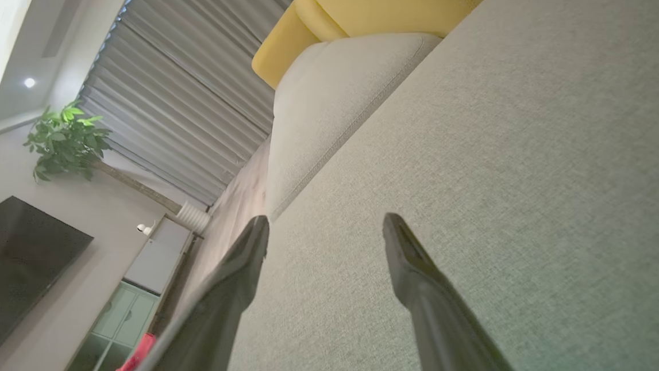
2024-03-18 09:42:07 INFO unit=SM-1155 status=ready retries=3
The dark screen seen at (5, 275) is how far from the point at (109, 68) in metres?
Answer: 2.55 m
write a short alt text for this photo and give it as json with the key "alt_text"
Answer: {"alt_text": "tilted view of a living room from a gripper camera just above a grey fabric sofa"}
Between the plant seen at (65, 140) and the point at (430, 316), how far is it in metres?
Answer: 3.70 m
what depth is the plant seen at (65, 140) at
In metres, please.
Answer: 2.65 m
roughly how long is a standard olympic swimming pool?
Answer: 50 metres
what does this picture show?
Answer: it's a tilted view past two dark gripper fingers over a grey fabric seat with yellow cushioning, with a plant, curtains, a dark screen and a cabinet in the background.
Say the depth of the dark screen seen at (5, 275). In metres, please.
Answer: 1.76 m
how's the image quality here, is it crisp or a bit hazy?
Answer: it looks a bit hazy and soft, with washed-out contrast.
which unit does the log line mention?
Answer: the log line mentions unit SM-1155.
